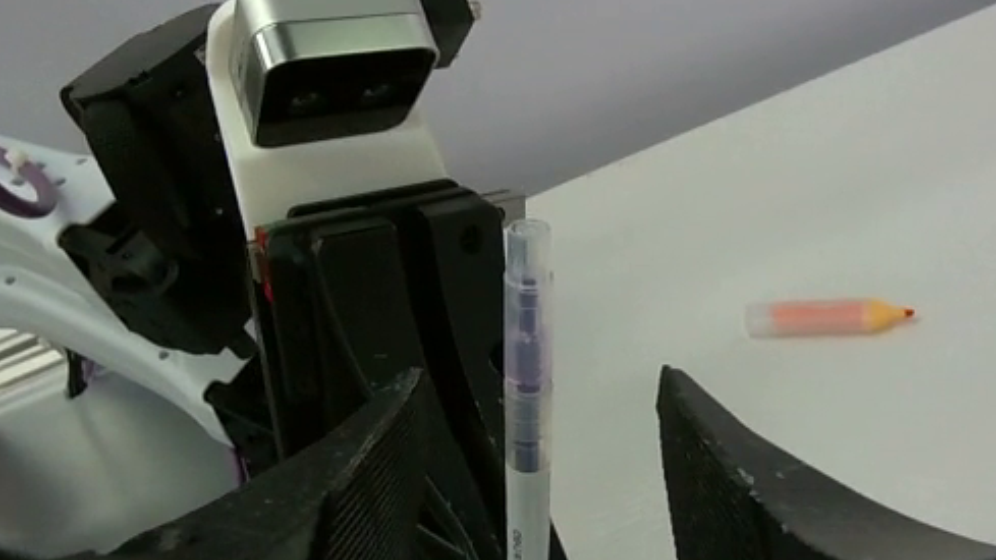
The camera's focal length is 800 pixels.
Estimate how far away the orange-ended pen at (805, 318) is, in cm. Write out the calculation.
Real size ≈ 10.3 cm
Opposite edges: (746, 320), (913, 315)
Apparent size = sqrt((913 - 746)^2 + (320 - 315)^2) = 167 px
Distance = focal length * real size / apparent size = 800 * 10.3 / 167 = 49.3 cm
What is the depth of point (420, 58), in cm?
18.4
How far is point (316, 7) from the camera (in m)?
0.173
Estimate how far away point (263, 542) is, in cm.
7.4
